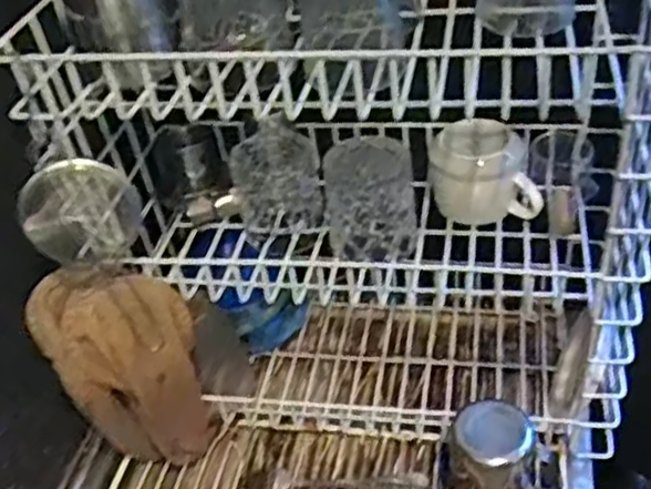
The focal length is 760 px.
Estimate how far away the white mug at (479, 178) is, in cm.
73.2
